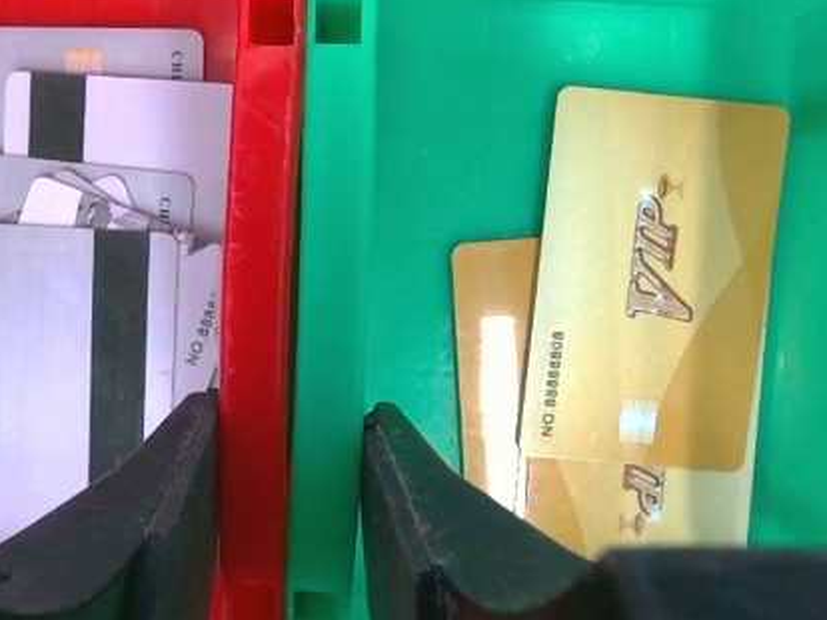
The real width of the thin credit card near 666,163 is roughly 5.2 centimeters.
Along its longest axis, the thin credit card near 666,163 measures 8.4 centimeters.
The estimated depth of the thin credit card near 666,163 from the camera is 19.6 centimeters.
